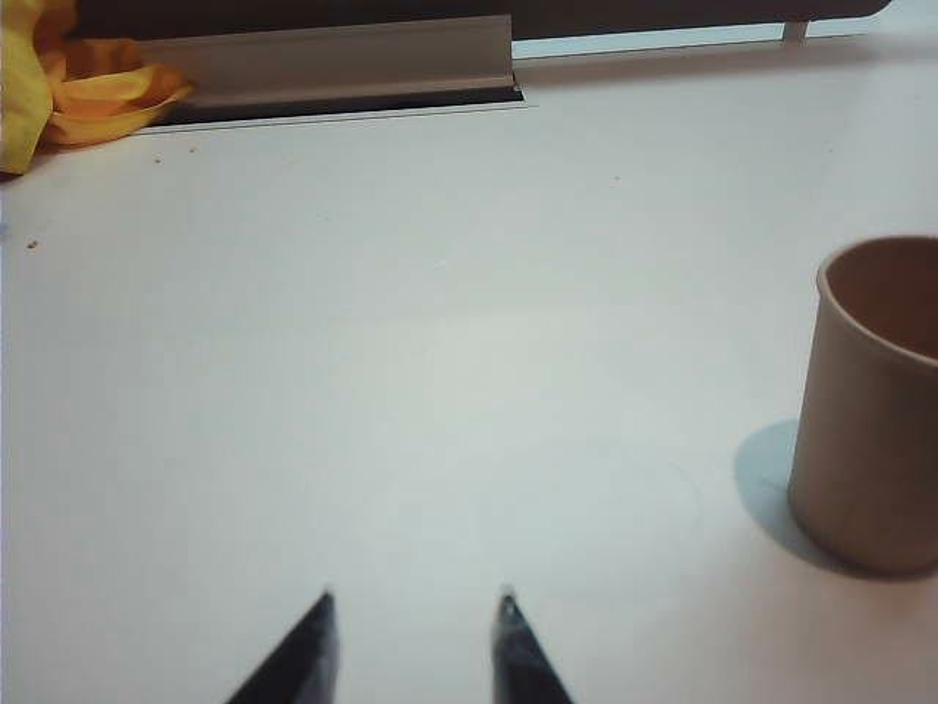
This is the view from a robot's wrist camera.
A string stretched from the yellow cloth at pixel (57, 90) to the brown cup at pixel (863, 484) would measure 67 centimetres.
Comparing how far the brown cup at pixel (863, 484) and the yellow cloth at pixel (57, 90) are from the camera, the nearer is the brown cup.
